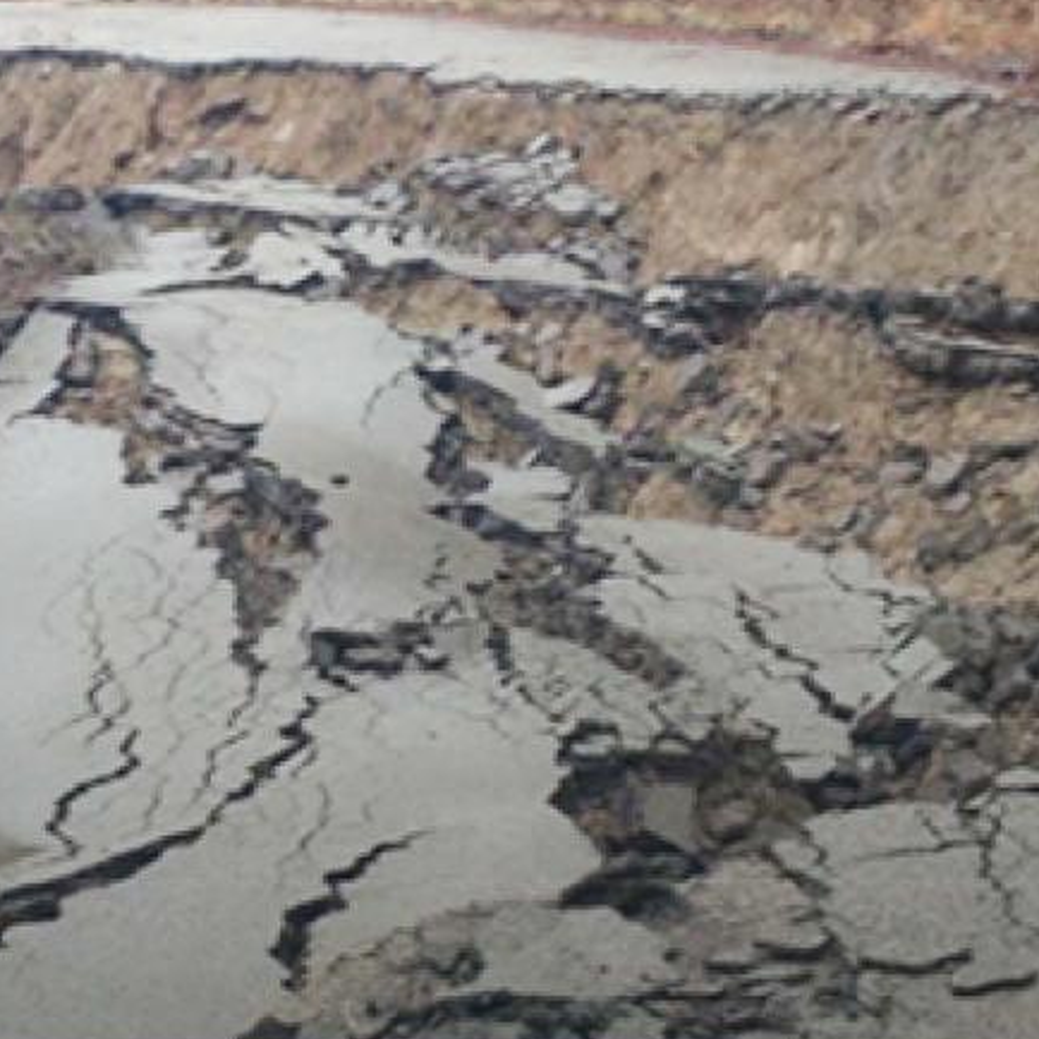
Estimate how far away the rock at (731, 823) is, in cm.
622.9
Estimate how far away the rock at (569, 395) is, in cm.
1073.4
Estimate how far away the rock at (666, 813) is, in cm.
627.0
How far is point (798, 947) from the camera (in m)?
5.152
